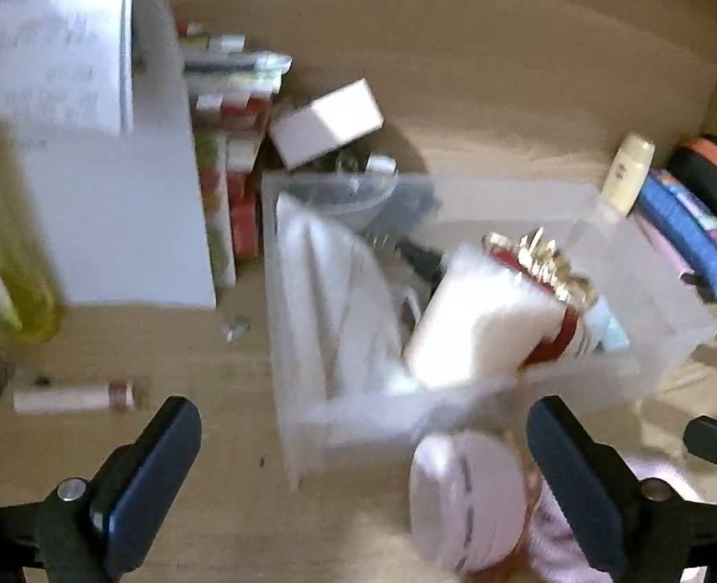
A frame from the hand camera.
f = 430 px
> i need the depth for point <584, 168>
About 405 millimetres.
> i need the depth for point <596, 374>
About 179 millimetres.
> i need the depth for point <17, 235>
About 204 millimetres.
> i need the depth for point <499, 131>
About 366 millimetres.
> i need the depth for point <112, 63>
About 119 millimetres.
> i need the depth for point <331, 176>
About 256 millimetres.
